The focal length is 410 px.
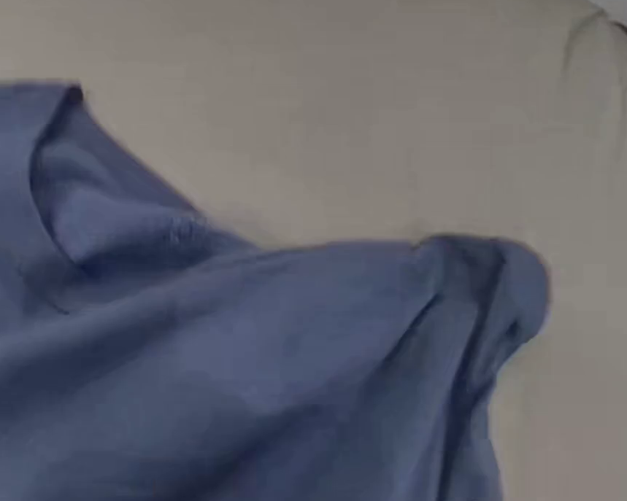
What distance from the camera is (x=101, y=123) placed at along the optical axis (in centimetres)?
18.3

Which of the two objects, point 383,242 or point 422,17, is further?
point 422,17

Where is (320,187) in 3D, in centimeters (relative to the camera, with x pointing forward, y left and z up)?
(20.4, -0.4, 3.1)

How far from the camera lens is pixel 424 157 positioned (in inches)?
9.53

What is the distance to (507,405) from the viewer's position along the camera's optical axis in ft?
0.626

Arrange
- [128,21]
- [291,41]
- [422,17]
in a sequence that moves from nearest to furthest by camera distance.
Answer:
[128,21] → [291,41] → [422,17]

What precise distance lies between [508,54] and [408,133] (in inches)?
9.10

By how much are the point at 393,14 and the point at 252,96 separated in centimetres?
18.9

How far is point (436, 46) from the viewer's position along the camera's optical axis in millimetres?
320

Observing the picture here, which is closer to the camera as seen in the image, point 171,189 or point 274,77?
point 171,189

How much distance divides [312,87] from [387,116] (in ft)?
0.158

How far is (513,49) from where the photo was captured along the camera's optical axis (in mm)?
386

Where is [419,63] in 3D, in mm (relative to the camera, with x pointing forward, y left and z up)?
(295, -85, 141)

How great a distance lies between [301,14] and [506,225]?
0.199 metres

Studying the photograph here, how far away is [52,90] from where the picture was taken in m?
0.182

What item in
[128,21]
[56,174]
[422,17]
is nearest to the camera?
[56,174]

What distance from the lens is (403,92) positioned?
0.878ft

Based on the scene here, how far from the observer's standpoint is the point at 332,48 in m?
0.267

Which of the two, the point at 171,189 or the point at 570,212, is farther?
the point at 570,212

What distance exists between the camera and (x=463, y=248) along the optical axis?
218 millimetres

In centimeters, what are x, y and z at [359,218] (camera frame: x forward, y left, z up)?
(20.3, -2.3, 1.6)

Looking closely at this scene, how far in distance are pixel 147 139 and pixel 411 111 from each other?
164mm

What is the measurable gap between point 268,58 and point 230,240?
13.2cm
